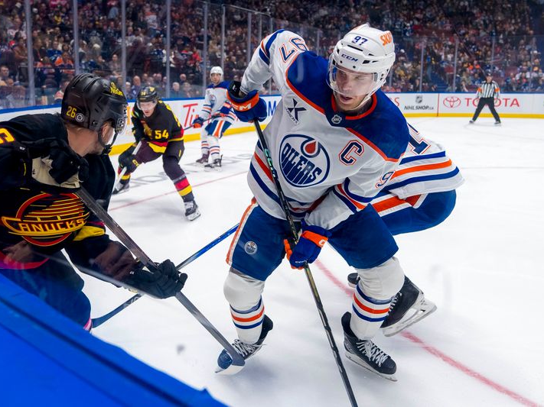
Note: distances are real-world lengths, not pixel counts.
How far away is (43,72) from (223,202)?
2.65 metres

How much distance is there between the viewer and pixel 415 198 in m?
2.30

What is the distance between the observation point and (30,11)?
203 inches

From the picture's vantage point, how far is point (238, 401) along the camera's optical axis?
1.27m

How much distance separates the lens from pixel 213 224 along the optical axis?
146 inches

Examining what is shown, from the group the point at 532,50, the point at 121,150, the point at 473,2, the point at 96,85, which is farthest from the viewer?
the point at 532,50

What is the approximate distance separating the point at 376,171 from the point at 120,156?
115 inches

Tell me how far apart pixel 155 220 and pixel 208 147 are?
7.31 ft

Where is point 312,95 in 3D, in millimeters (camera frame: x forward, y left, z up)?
(1659, -133, 356)

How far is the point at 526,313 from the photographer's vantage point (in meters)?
2.34

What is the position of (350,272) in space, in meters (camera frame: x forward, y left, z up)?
(2.84, -0.44, -0.39)

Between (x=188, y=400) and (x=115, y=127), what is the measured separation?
99 centimetres

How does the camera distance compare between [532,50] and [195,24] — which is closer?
[195,24]

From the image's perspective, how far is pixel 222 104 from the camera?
6.13 metres

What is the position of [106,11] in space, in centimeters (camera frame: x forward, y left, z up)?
(631, 206, 240)

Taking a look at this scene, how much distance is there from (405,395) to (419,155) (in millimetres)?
1023

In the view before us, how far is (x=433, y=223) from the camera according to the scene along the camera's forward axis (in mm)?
2376

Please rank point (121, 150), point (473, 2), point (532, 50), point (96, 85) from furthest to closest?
point (532, 50) → point (473, 2) → point (121, 150) → point (96, 85)

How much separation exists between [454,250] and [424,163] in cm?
117

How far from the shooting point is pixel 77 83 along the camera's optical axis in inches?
52.6

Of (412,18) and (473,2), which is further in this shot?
(473,2)

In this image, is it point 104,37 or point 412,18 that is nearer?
point 412,18

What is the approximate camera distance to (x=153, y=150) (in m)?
4.05
